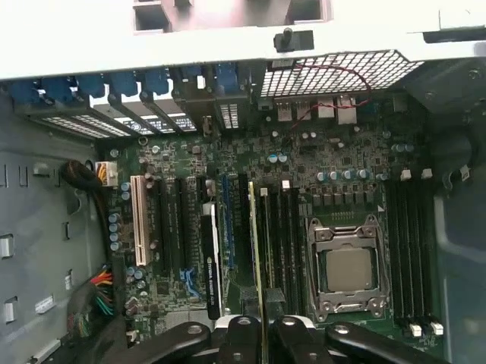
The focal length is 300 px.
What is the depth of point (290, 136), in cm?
29.8
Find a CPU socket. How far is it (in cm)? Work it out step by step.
Position in the image: (348, 269)
Edges: (344, 226), (351, 311)
Size in the image = sqrt((351 - 344)**2 + (311 - 226)**2) = 85 px
Actual size ~ 8.4 cm
Depth = focal length * actual size / size in the image = 300 * 8.4 / 85 = 29.6 cm
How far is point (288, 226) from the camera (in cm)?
29.5
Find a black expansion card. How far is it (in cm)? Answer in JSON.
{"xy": [211, 262], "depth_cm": 22.7}
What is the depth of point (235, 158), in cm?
29.9
